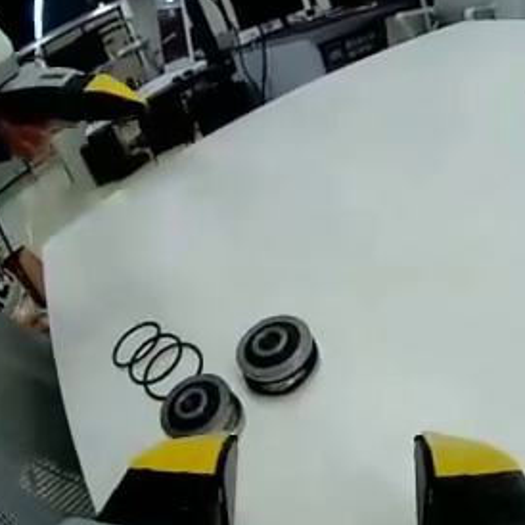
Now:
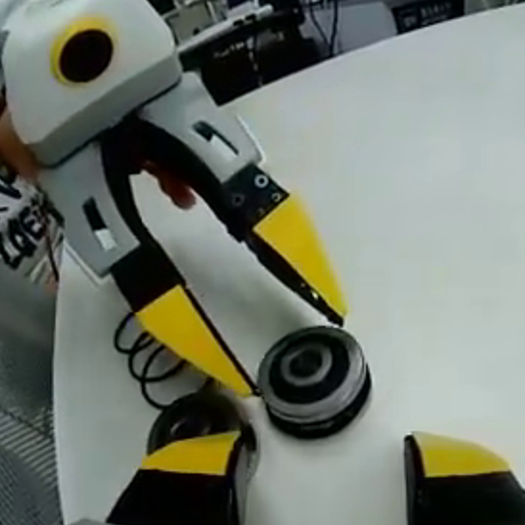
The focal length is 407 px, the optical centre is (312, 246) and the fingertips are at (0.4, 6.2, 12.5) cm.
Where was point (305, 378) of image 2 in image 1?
[269, 350]
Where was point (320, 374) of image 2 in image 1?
[279, 346]
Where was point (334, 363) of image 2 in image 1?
[289, 338]
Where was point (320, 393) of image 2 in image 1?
[280, 359]
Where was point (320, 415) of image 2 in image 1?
[283, 373]
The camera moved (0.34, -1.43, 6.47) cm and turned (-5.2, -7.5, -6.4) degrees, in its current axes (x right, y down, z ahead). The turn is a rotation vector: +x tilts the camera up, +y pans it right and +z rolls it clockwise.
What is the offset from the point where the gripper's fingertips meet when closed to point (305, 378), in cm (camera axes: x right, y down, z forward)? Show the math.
Match in image 1: (269, 350)
Lens distortion: small
Without the rotation = (269, 350) rotated by (5.2, 7.5, 6.4) degrees = (314, 309)
Disparity in y = 309 − 378 = -69 px
Pixels from centre = 309 − 246 = 63 px
Depth = (focal length × move down − pixels from centre × move ahead) / disparity = (407 × (-1.43) − 63 × 6.47) / (-69) = (-582.01 − 407.61) / (-69) = -989.62 / (-69) = 14.3 cm
Right of the camera ≈ -0.2 cm
Down from the camera ≈ 4.8 cm
Offset = (right, down, depth) − fingertips = (-0.2, 4.8, 14.3) − (0.4, 6.2, 12.5) = (-0.6, -1.4, 1.8) cm
Is that point where the fingertips would close? no
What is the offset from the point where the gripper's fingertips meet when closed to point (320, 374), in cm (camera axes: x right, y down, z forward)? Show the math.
Match in image 1: (279, 346)
Lens distortion: small
Without the rotation = (279, 346) rotated by (5.2, 7.5, 6.4) degrees = (324, 306)
Disparity in y = 306 − 374 = -68 px
Pixels from centre = 306 − 246 = 60 px
Depth = (focal length × move down − pixels from centre × move ahead) / disparity = (407 × (-1.43) − 60 × 6.47) / (-68) = (-582.01 − 388.2) / (-68) = -970.21 / (-68) = 14.3 cm
Right of the camera ≈ 0.3 cm
Down from the camera ≈ 4.7 cm
Offset = (right, down, depth) − fingertips = (0.3, 4.7, 14.3) − (0.4, 6.2, 12.5) = (-0.1, -1.5, 1.8) cm
Is that point where the fingertips would close? no
